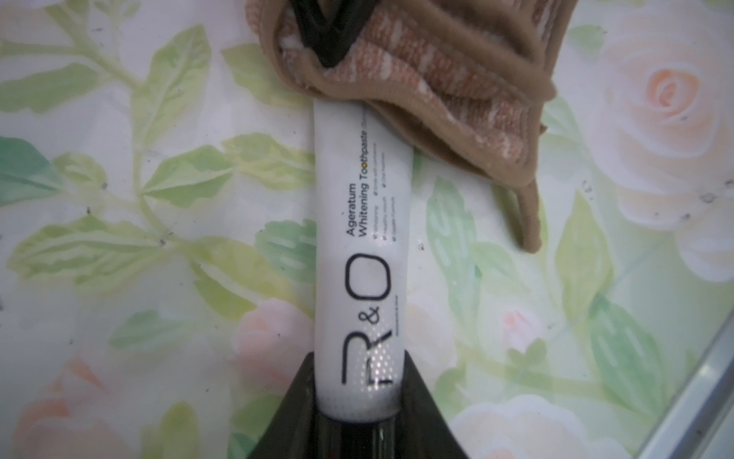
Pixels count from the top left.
Between the surface at column 564, row 137 and the surface at column 459, row 426, which is at greater depth?
Options: the surface at column 564, row 137 | the surface at column 459, row 426
the surface at column 564, row 137
Is distance camera to the cloth at column 436, row 80 smaller than 5 inches?
Options: Yes | No
Yes
Let me check the distance from the surface at column 345, row 81 to the surface at column 124, row 435.
Options: 11 inches | 3 inches | 6 inches
6 inches
The surface at column 345, row 81 and the surface at column 655, row 236: which of them is farther from the lens?
Options: the surface at column 655, row 236 | the surface at column 345, row 81
the surface at column 655, row 236
depth of the surface at column 451, row 376
Options: 3 inches | 4 inches
4 inches
Depth reading at the surface at column 466, row 221?
Options: 1 inch | 2 inches | 4 inches
4 inches
